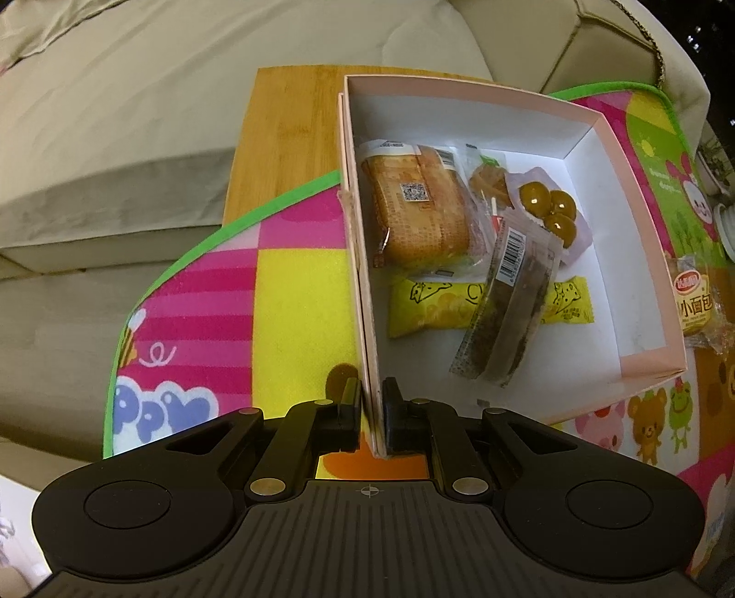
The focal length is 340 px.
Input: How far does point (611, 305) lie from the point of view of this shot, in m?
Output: 0.202 meters.
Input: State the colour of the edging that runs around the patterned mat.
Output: Bright green
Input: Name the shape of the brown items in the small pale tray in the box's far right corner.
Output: Round, like small balls
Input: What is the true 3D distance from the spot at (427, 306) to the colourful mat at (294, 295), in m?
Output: 0.080 meters.
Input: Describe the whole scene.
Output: A black two-fingered gripper is at the near side wall of an open box with a white interior, which holds several packaged foods, including a bread-like item, a yellow packet and a small tray of round brown items. The box sits on a colourful mat with cartoon animals, with a wooden surface partly visible beneath. Beige upholstered furniture is in the background, and another wrapped snack lies to the right of the box.
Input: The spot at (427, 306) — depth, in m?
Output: 0.188 meters.
